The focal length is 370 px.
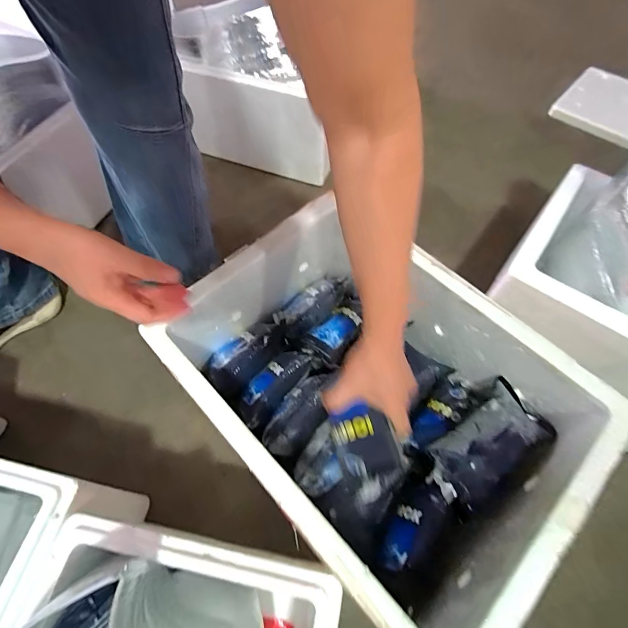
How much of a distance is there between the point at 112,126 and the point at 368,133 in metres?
0.295

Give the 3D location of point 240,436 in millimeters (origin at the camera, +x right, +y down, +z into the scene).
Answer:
(-80, 133, 407)

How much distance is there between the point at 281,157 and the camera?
99.2 cm

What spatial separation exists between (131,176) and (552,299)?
2.008 ft

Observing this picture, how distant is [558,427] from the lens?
1.690ft

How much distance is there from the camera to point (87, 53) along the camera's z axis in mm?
367

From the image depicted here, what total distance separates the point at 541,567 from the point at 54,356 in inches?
35.64

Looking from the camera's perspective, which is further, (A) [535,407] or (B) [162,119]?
(A) [535,407]

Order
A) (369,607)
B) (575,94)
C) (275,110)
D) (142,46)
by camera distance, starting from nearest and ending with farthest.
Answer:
1. (369,607)
2. (142,46)
3. (275,110)
4. (575,94)

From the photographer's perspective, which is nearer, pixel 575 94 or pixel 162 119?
pixel 162 119

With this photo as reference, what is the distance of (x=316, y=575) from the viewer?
404 millimetres

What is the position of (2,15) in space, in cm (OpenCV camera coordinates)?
(-89.7, -86.0, 107.6)

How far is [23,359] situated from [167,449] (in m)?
0.376

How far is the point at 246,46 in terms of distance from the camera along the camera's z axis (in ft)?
3.001

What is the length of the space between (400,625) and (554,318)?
1.575ft

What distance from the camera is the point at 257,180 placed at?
1020 mm

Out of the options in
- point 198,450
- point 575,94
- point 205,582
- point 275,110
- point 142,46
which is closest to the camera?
point 142,46

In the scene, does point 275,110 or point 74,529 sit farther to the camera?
point 275,110

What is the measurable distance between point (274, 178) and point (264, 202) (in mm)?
92

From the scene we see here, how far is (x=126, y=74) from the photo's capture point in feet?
1.256

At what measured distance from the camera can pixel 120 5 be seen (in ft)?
1.170

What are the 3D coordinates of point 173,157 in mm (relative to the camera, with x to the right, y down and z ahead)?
(-172, -193, 459)

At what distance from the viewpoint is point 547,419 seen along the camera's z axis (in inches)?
20.61
